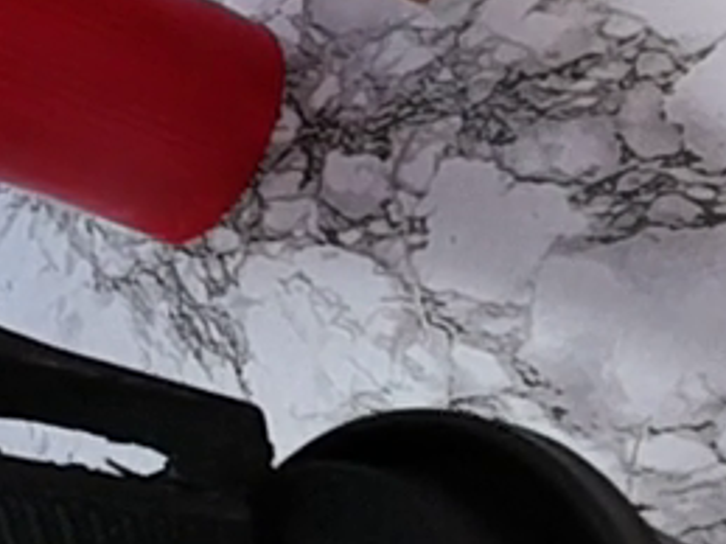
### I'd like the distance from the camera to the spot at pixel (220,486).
It's roughly 5.5 inches from the lens.

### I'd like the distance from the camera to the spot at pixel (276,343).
It's roughly 13.2 inches from the lens.

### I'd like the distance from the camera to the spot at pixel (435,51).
It's roughly 12.6 inches from the lens.

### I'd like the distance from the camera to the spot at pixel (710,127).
It's roughly 9.1 inches from the lens.

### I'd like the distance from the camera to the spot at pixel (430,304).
It's roughly 11.2 inches from the lens.

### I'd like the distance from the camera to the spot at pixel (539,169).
It's roughly 10.7 inches from the lens.

